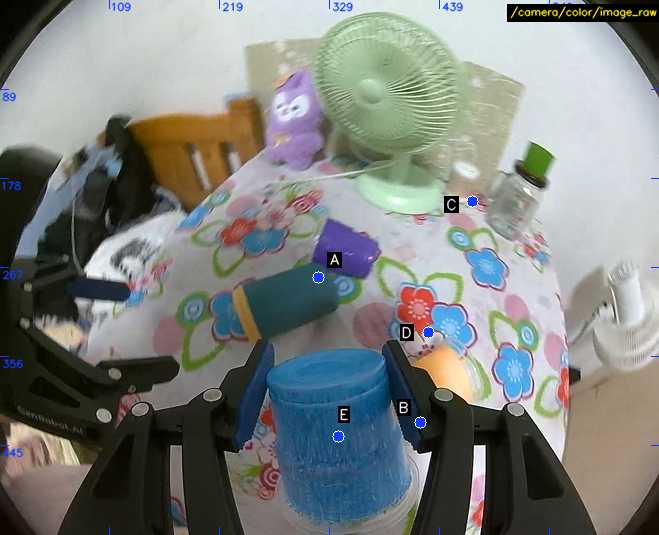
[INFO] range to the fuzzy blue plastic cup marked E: 3.0 inches
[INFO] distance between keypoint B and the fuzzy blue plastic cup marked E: 1.2 inches
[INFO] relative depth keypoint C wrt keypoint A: 7.0 inches
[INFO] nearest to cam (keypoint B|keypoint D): Keypoint B
